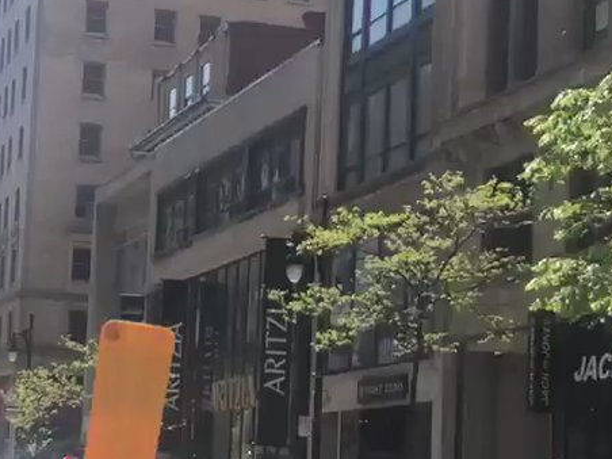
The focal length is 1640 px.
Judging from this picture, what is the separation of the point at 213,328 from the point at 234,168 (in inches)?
195

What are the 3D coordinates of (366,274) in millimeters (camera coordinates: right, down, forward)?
(1137, 844, 30952)

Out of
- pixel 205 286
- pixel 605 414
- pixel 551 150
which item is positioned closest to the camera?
pixel 551 150

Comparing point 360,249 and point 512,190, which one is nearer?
point 512,190

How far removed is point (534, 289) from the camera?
20328mm

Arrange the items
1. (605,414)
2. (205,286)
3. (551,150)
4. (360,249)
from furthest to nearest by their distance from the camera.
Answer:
(205,286), (360,249), (605,414), (551,150)

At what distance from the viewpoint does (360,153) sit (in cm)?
3987

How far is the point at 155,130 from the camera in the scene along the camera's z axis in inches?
2461

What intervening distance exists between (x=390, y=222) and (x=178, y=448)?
26.3m

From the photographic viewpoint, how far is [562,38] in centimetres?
3012

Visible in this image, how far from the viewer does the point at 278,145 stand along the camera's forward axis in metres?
46.3

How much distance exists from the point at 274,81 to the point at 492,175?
15.2 metres

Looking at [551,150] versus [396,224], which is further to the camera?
[396,224]

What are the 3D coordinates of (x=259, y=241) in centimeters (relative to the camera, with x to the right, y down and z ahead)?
(-132, 35, 4666)

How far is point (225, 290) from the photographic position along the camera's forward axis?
49.9 metres

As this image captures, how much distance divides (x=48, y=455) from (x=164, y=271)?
19.2 m

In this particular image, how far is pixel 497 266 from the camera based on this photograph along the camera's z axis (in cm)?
2929

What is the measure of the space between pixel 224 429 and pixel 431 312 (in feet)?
72.7

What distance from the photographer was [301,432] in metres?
30.0

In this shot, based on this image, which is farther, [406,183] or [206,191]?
[206,191]

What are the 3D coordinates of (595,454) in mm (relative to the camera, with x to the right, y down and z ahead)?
(5185, 4030, 29288)

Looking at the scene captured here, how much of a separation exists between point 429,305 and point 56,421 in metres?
46.5

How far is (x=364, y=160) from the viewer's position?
130ft
